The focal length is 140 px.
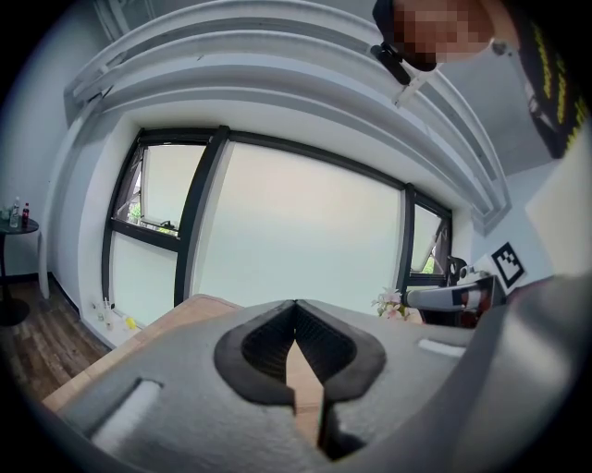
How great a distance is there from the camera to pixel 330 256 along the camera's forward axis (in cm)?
99.0

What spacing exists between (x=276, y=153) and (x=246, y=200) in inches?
16.76

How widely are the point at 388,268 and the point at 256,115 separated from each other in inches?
60.14

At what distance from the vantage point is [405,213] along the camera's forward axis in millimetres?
1090

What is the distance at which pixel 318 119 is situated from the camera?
0.680 meters

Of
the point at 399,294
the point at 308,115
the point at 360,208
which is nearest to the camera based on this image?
the point at 399,294

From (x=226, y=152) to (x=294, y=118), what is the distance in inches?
21.93

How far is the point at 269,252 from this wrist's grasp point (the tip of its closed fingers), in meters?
0.833

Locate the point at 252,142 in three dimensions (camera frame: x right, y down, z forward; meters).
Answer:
(-0.341, -0.700, 0.917)

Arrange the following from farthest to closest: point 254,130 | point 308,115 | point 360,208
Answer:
point 360,208, point 254,130, point 308,115

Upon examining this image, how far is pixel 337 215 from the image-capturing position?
101.7 centimetres

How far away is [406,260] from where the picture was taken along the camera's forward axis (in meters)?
1.014

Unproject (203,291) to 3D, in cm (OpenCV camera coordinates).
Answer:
(-64.5, 39.1, 82.6)

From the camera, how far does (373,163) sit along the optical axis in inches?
38.87

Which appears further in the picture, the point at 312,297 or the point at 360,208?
the point at 360,208

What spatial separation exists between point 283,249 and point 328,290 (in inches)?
17.71

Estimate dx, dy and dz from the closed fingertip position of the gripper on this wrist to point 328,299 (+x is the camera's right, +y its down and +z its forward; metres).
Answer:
(0.226, 0.427, 0.858)

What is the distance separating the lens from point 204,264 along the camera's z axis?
840mm

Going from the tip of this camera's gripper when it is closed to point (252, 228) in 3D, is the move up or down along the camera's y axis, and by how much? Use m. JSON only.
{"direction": "up", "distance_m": 0.097}

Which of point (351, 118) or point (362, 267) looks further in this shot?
point (362, 267)

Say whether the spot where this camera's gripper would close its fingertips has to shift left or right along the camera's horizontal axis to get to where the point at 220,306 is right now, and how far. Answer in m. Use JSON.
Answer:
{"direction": "left", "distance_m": 0.308}

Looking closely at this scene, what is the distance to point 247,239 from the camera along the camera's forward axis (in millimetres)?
899

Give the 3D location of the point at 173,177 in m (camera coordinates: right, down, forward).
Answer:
(-0.999, -0.465, 0.864)

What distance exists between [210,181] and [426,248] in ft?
7.014

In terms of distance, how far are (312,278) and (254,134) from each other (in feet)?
3.739

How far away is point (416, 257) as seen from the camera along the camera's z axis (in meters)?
1.187

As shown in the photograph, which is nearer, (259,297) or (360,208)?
(259,297)
